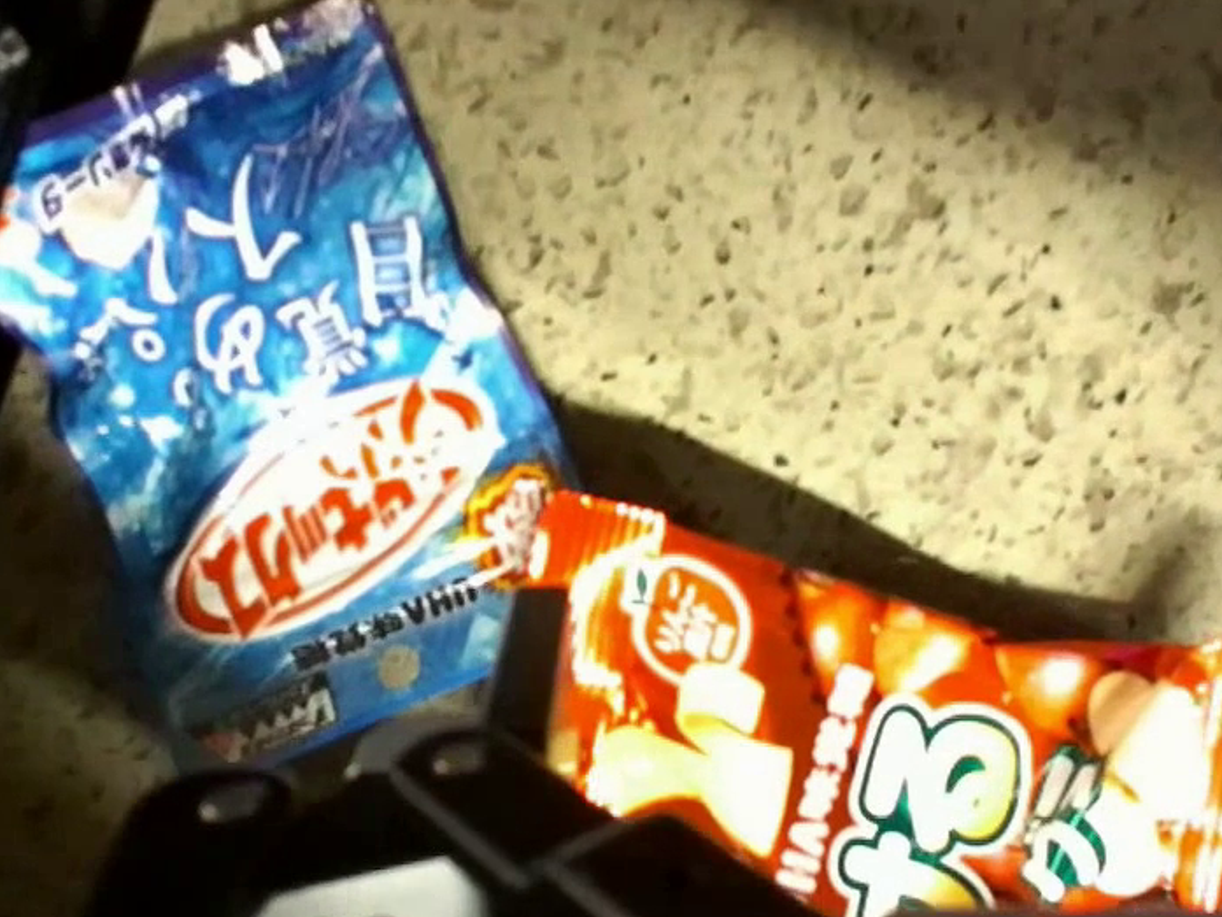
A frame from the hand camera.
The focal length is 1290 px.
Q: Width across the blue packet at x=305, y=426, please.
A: 7.7 cm
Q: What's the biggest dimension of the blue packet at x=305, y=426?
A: 11.6 cm
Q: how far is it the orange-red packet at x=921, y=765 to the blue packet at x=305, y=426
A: 12.3 cm
